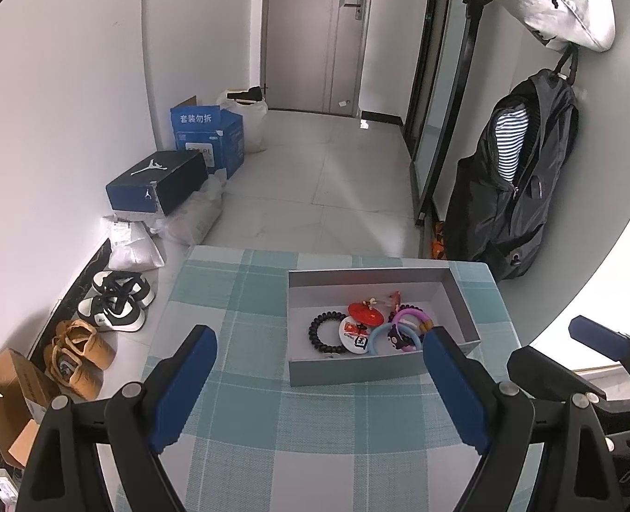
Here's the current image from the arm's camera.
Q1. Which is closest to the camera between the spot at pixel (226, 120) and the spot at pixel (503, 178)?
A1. Between the spot at pixel (226, 120) and the spot at pixel (503, 178), the one that comes first in depth is the spot at pixel (503, 178).

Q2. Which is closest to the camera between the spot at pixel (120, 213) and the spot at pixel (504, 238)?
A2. Between the spot at pixel (120, 213) and the spot at pixel (504, 238), the one that comes first in depth is the spot at pixel (504, 238).

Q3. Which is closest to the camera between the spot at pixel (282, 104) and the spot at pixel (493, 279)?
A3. Between the spot at pixel (282, 104) and the spot at pixel (493, 279), the one that comes first in depth is the spot at pixel (493, 279).

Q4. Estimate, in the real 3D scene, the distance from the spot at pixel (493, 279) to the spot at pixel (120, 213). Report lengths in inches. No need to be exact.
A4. The straight-line distance between the spot at pixel (493, 279) and the spot at pixel (120, 213) is 44 inches.

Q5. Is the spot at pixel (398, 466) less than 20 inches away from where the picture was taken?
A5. Yes.

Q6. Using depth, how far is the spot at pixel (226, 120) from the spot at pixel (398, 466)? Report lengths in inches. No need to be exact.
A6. Taking depth into account, the spot at pixel (226, 120) and the spot at pixel (398, 466) are 55 inches apart.

